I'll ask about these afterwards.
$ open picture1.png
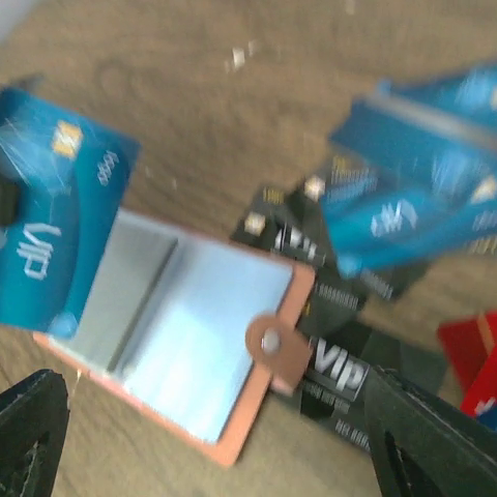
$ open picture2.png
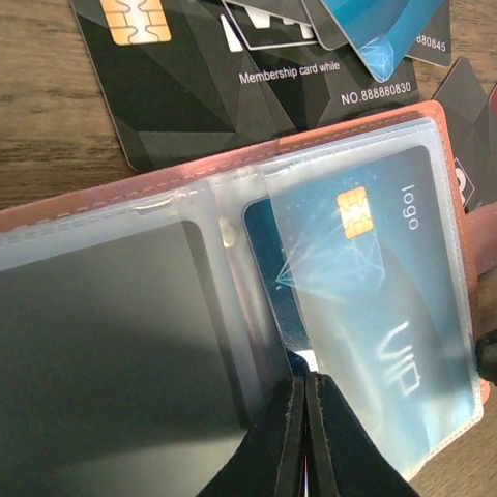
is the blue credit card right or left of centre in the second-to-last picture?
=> Left
